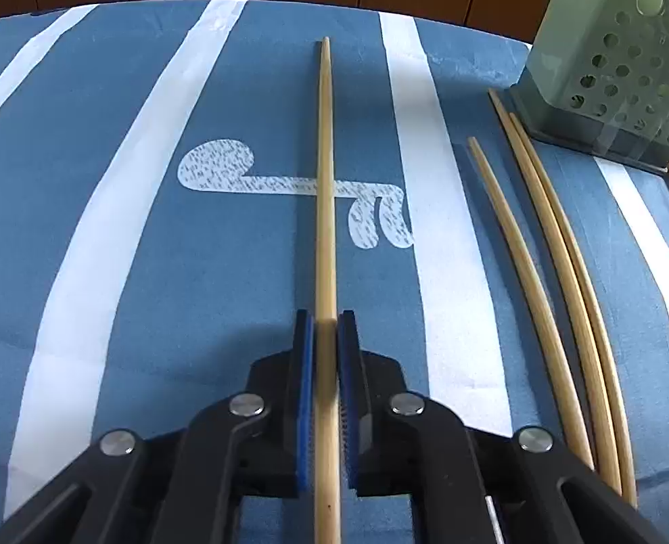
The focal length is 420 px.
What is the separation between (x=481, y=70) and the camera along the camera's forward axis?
246 mm

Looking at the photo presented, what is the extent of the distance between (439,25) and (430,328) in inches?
10.12

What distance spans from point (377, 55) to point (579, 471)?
0.247 metres

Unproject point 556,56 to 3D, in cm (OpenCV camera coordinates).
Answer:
(12.2, -11.3, 18.0)

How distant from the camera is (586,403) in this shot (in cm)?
12.8

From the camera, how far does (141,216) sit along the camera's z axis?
14.7 centimetres

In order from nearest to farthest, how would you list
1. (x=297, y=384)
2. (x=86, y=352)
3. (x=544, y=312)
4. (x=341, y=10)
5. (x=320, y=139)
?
(x=297, y=384) < (x=86, y=352) < (x=544, y=312) < (x=320, y=139) < (x=341, y=10)

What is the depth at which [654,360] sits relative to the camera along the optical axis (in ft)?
0.457

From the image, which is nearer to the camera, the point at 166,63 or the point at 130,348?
the point at 130,348

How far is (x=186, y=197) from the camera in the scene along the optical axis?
155mm

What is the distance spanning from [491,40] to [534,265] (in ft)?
0.719

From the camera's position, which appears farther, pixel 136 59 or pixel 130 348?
pixel 136 59

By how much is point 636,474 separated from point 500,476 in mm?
101

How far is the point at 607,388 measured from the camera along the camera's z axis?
0.417ft

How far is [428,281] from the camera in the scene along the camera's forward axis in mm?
148

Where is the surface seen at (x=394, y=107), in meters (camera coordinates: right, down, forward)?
(0.032, -0.085, 0.205)

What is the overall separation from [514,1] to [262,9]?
1.271 metres

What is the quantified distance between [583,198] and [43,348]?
0.814ft

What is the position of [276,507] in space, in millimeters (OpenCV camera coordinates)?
(-15, 66, 101)

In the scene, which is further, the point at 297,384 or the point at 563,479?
the point at 297,384

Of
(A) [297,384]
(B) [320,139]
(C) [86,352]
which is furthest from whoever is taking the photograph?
(B) [320,139]

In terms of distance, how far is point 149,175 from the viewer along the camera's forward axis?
158 mm

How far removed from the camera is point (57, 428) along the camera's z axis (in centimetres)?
10.0
